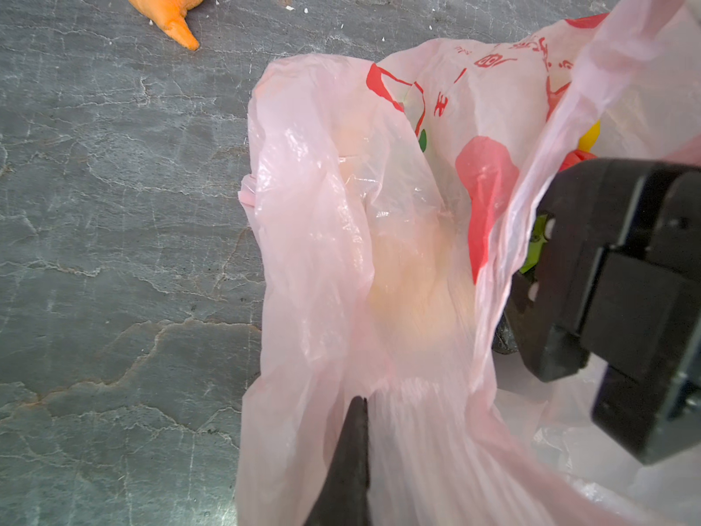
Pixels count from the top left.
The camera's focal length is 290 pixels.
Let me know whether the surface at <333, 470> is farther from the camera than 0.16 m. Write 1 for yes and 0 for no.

0

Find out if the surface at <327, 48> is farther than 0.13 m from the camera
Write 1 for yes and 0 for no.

1

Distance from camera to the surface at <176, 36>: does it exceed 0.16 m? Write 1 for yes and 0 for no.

1

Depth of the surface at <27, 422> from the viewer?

about 0.168 m

